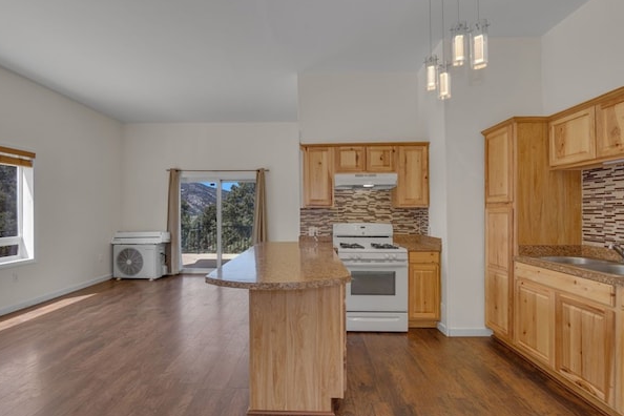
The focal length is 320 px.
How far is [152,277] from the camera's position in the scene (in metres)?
5.97

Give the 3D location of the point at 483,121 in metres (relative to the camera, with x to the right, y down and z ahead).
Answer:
(1.81, -0.92, 3.46)

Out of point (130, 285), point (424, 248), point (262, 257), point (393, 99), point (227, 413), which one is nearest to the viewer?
point (227, 413)

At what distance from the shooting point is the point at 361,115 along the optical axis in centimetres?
431

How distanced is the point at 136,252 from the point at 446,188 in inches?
215

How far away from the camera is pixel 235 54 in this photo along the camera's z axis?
12.0 ft

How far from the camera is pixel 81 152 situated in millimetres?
5283

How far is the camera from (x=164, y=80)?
4.33m

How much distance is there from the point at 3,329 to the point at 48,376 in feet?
5.23

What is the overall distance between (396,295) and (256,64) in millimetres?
3152

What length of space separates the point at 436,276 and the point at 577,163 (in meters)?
1.66

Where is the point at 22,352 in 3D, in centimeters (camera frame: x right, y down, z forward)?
(-265, 132, 289)

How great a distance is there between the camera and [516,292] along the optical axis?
2880 millimetres

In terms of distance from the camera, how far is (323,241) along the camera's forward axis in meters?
4.21

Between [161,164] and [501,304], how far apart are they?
6140 mm

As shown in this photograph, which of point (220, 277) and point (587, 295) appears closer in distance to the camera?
point (220, 277)

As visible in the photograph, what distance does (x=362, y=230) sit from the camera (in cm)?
410

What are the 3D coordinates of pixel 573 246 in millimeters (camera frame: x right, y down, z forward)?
(2280, 335, 2875)

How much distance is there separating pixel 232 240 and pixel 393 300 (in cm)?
392

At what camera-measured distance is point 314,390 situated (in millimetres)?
2019

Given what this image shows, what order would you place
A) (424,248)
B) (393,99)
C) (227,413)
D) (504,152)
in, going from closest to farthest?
(227,413)
(504,152)
(424,248)
(393,99)

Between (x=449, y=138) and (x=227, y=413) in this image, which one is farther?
(x=449, y=138)

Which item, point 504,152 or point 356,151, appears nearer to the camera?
point 504,152
